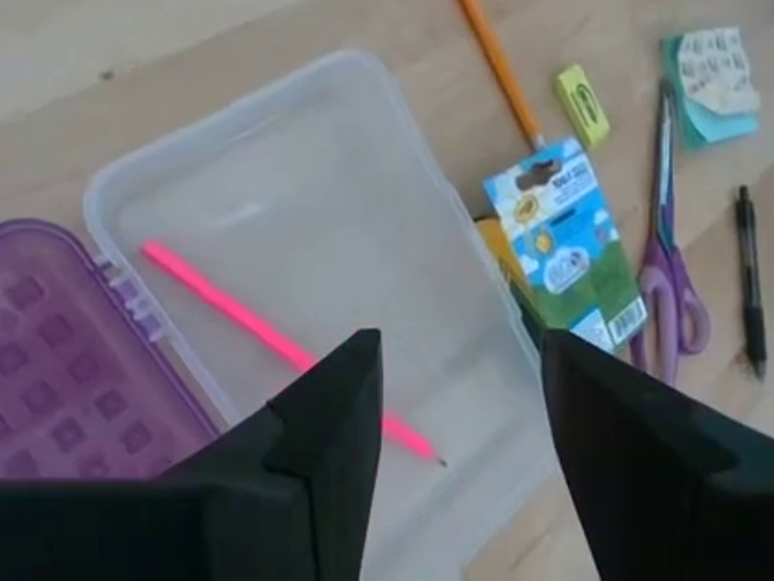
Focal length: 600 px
Fill the blank with right or left so the sentence is correct for the camera view: 'The gripper is not to the ___ of the yellow eraser.'
right
Holding the gripper still, which way must the yellow eraser be shifted, left or right as the camera sees it, to end up at the gripper?
left
